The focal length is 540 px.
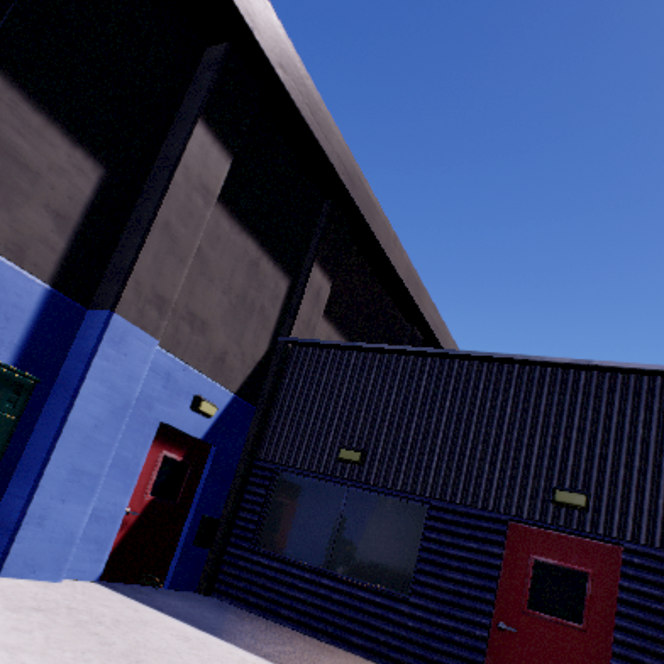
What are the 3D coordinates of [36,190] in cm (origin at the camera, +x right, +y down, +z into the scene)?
(-374, -176, 692)

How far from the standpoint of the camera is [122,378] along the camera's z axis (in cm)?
756

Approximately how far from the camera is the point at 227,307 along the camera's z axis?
974 centimetres

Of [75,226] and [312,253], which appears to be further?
[312,253]

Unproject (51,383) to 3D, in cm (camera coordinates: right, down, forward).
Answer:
(-377, 71, 716)

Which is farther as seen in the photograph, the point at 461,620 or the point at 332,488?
the point at 332,488

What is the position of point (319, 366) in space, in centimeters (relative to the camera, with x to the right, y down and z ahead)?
(-26, 72, 1068)

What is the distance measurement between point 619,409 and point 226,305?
6.55m

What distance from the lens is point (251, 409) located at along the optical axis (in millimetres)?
10482

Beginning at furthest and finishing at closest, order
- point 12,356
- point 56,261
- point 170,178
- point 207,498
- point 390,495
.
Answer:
point 207,498 > point 390,495 > point 170,178 > point 56,261 > point 12,356

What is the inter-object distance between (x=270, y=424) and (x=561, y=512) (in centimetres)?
540

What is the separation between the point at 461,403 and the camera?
29.8 ft

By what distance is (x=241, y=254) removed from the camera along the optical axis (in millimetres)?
10010

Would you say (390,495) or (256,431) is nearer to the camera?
(390,495)

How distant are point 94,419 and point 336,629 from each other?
4.91 metres

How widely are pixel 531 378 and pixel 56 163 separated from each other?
7.58 metres

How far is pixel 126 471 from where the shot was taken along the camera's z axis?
312 inches

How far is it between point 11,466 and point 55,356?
1.51 meters

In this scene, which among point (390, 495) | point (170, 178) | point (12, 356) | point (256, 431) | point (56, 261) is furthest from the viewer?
point (256, 431)

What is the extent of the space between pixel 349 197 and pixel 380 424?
5.24m

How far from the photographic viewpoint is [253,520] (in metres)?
9.73

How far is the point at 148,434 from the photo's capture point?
826cm

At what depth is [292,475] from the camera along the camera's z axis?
9.93 meters
